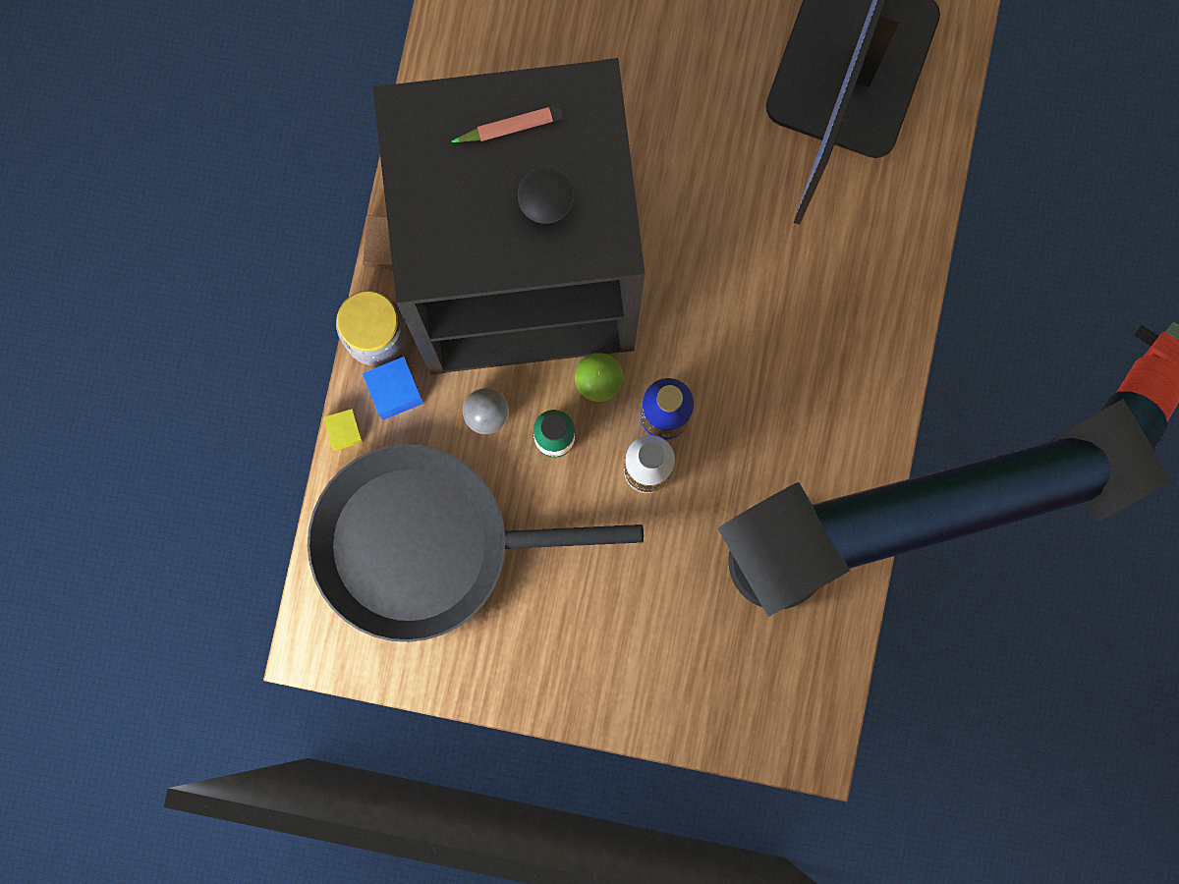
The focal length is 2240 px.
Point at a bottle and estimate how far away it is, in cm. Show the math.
Position in the image: (648, 464)
Opposite edges: (626, 456), (671, 471)
Apparent size = sqrt((671 - 626)^2 + (471 - 456)^2) = 47 px
Actual size: about 5.5 cm
Distance = focal length * actual size / apparent size = 2240 * 5.5 / 47 = 262.1 cm
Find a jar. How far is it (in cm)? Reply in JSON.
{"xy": [371, 327], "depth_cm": 267.5}
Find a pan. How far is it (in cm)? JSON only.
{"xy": [419, 542], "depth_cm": 275.2}
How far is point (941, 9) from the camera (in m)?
2.83
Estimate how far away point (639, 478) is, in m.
2.64
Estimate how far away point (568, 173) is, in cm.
229.1
